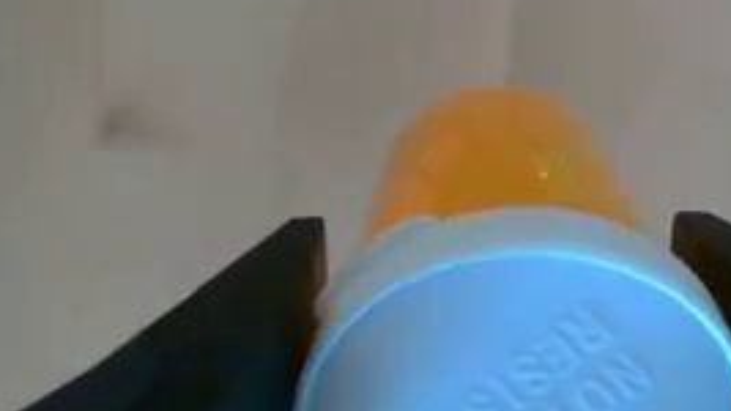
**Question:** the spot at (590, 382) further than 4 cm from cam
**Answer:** Yep

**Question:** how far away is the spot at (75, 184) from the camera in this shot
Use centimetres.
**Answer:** Approx. 22.2 cm

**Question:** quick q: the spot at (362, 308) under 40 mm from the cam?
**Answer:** Nope

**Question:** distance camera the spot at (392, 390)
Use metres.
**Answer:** Approx. 0.090 m

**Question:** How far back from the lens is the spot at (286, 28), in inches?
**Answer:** Approx. 8.2 in

